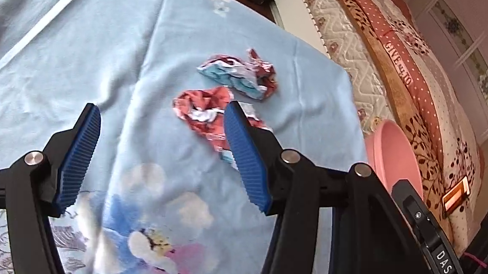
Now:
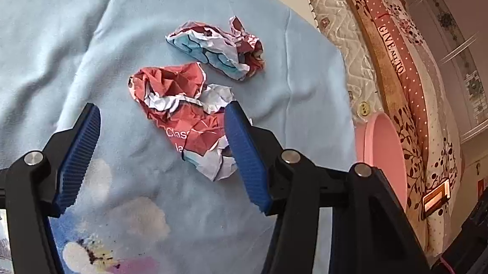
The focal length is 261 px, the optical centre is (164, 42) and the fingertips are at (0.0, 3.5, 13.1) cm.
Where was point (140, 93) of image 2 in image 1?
[185, 109]
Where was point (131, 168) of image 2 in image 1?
[179, 170]
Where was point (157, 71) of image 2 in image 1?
[198, 92]
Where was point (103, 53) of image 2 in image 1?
[150, 82]
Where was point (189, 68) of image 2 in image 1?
[219, 90]
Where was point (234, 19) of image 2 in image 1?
[251, 50]
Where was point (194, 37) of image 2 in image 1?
[221, 65]
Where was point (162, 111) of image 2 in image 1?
[203, 121]
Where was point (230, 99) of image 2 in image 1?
[252, 113]
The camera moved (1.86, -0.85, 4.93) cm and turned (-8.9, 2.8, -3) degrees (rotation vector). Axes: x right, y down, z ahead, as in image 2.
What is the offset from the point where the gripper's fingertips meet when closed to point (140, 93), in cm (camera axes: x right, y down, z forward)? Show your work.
Same point in image 1: (185, 109)
Lens distortion: small
Without the rotation = (185, 109) rotated by (8.9, -2.8, 3) degrees = (169, 68)
Disparity in x = 169 - 140 = 29 px
Pixels from centre = 169 - 164 = 5 px
Depth = (focal length * move right - pixels from centre * move ahead) / disparity = (261 * 1.86 - 5 * 4.93) / 29 = (485.46 - 24.65) / 29 = 460.81 / 29 = 15.9 cm
Right of the camera = (x - centre x) * depth / focal length = (140 - 164) * 15.9 / 261 = -1.5 cm
Down from the camera = (y - centre y) * depth / focal length = (93 - 42) * 15.9 / 261 = 3.1 cm
Offset = (right, down, depth) - fingertips = (-1.5, 3.1, 15.9) - (0.0, 3.5, 13.1) = (-1.5, -0.4, 2.8) cm
Between the fingers? no
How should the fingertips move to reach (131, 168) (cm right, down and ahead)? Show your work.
Same point in image 1: (179, 170)
Lens distortion: large, but it mostly cancels out here
Without the rotation = (179, 170) rotated by (8.9, -2.8, 3) degrees = (160, 123)
Disparity in y = 123 - 168 = -45 px
Pixels from centre = 123 - 42 = 81 px
Depth = (focal length * move down - pixels from centre * move ahead) / disparity = (261 * (-0.85) - 81 * 4.93) / (-45) = (-221.85 - 399.33) / (-45) = -621.18 / (-45) = 13.8 cm
Right of the camera ~ -1.9 cm
Down from the camera ~ 7.4 cm
Offset = (right, down, depth) - fingertips = (-1.9, 7.4, 13.8) - (0.0, 3.5, 13.1) = (-1.9, 3.9, 0.7) cm
Between the fingers? no
